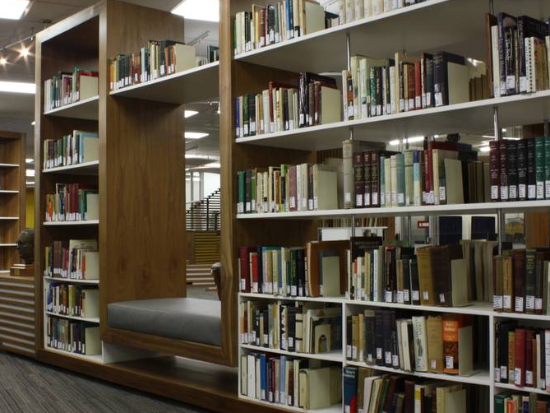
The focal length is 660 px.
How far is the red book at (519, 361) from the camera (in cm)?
268.2
